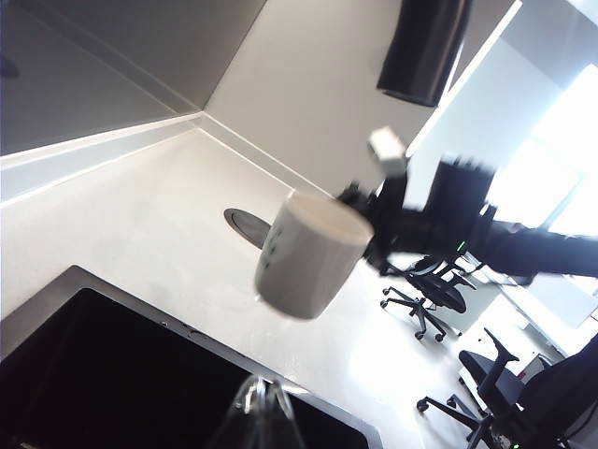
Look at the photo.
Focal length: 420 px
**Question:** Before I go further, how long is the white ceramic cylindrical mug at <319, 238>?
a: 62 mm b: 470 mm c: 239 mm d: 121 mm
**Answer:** d

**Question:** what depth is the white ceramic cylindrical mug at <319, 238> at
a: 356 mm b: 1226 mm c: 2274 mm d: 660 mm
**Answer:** a

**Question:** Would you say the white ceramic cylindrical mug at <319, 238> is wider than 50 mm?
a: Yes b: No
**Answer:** a

